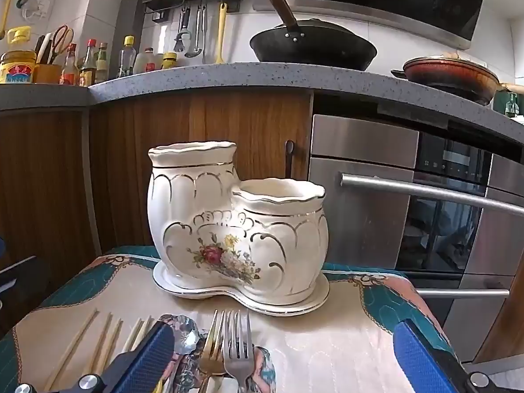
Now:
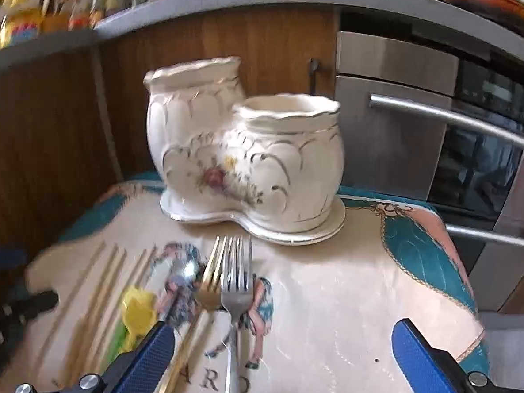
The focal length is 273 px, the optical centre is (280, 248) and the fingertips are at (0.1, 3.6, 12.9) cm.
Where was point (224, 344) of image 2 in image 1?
out of view
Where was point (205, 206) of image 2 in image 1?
[201, 281]
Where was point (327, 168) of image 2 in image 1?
[315, 247]
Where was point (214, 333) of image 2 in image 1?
out of view
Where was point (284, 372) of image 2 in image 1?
out of view
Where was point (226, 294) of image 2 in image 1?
[229, 361]
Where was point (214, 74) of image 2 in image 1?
[216, 156]
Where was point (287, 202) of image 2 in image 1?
[282, 278]
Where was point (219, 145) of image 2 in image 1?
[220, 224]
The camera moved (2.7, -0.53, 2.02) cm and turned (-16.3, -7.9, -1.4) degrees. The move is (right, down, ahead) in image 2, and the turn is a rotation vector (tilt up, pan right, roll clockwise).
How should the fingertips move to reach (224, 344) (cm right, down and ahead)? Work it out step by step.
Match in image 1: out of view, so can't triangulate
Depth by eye ≈ 16.6 cm
Right of the camera ≈ -3.6 cm
Down from the camera ≈ 6.2 cm
From the fingertips = (right, down, depth) − fingertips = (-3.6, 6.2, 16.6) − (0.1, 3.6, 12.9) = (-3.7, 2.6, 3.7) cm
Would the fingertips close on that exact spot? no
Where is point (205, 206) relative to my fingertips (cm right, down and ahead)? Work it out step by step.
Match in image 1: (201, 281)
Lens distortion: small
With the camera's turn undone = (201, 281) rotated by (16.3, 7.9, 1.4) degrees = (240, 201)
Parallax in x = 240 − 205 = 35 px
Pixels from centre = 240 − 280 = -40 px
Depth = (focal length × move right − pixels from centre × move ahead) / parallax = (273 × 2.7 − (-40) × 2.02) / 35 = (737.1 − (-80.8)) / 35 = 817.9 / 35 = 23.4 cm
Right of the camera ≈ -6.7 cm
Down from the camera ≈ -3.7 cm
From the fingertips = (right, down, depth) − fingertips = (-6.7, -3.7, 23.4) − (0.1, 3.6, 12.9) = (-6.8, -7.3, 10.5) cm
Would the fingertips close on that exact spot? no
